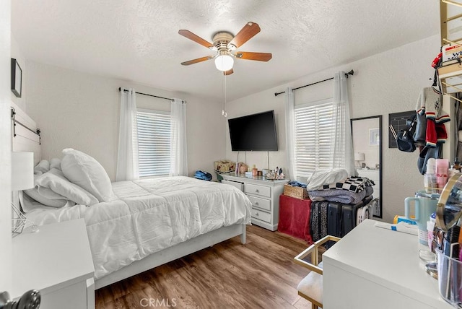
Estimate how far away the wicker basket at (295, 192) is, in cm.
294.5
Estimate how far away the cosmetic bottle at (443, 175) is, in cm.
108.5
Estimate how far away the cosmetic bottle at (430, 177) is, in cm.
111.8
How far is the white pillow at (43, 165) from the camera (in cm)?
216.3
